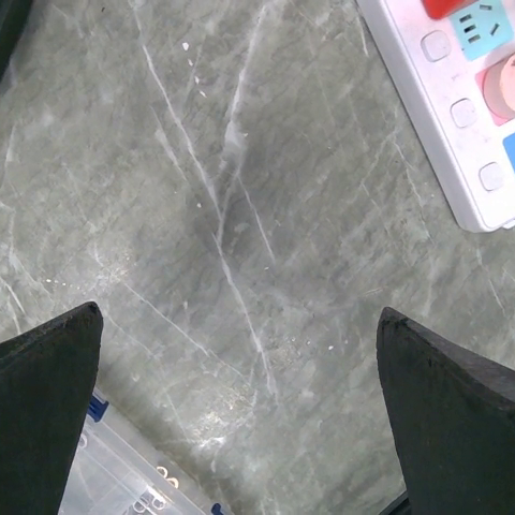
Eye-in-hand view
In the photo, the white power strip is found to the right of the gripper.
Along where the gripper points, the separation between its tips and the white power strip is 143mm.
